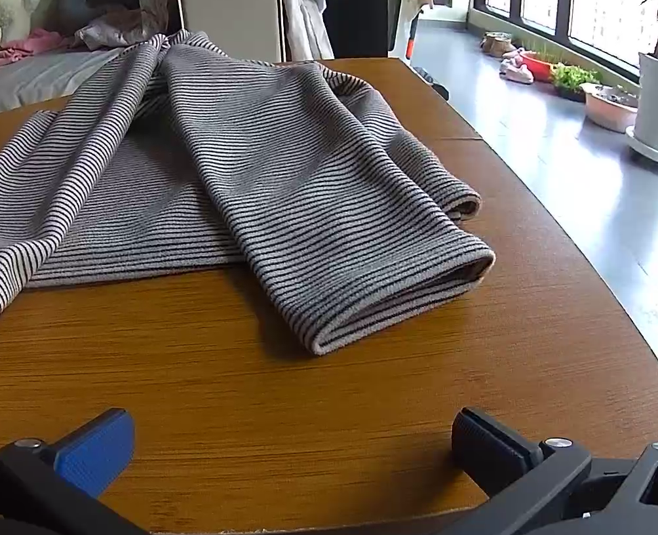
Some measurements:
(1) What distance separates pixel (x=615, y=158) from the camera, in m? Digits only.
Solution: 1.667
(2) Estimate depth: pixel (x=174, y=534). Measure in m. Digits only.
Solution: 0.125
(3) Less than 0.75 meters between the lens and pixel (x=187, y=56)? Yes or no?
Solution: yes
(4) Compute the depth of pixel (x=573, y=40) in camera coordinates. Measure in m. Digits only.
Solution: 2.563
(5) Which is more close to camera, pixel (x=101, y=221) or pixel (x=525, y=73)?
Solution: pixel (x=101, y=221)
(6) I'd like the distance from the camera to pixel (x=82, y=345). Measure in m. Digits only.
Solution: 0.188
